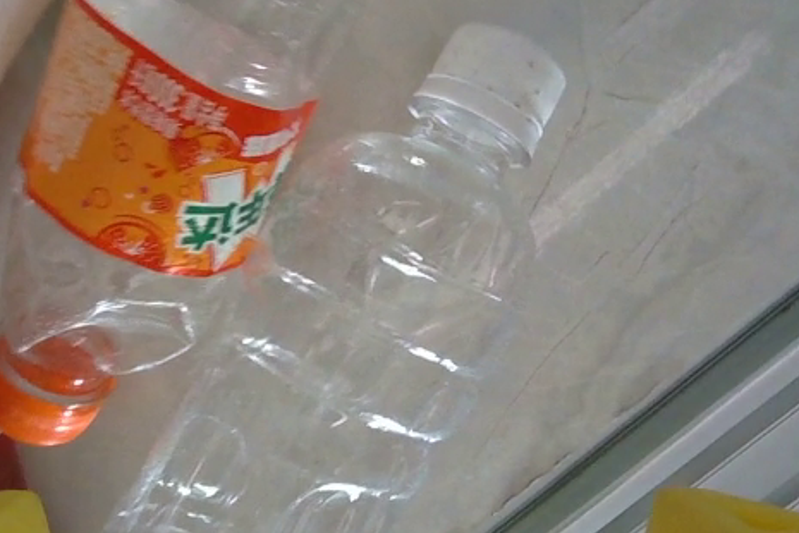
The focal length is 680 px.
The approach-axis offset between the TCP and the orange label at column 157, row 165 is 54 mm.
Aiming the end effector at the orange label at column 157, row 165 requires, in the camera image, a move up.
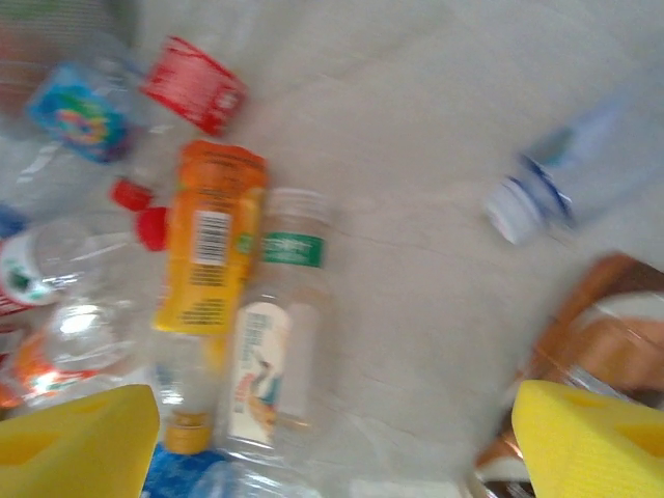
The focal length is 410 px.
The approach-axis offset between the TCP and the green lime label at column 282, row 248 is 154 mm.
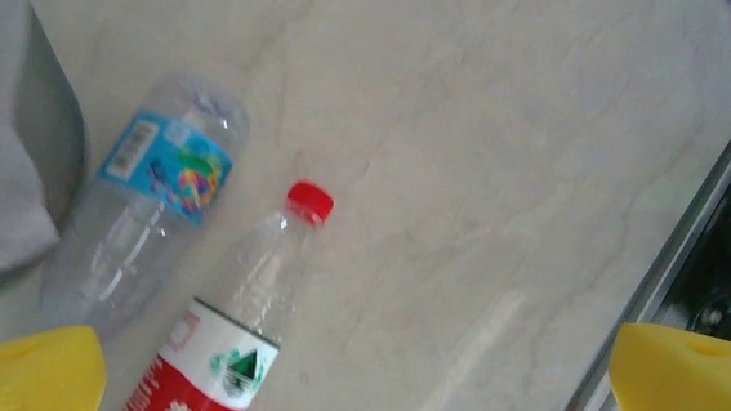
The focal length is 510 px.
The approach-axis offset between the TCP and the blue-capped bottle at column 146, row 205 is 187 mm.
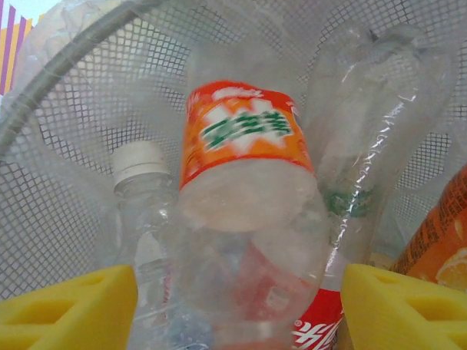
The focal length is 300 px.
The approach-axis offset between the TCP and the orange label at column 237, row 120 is 46 mm.
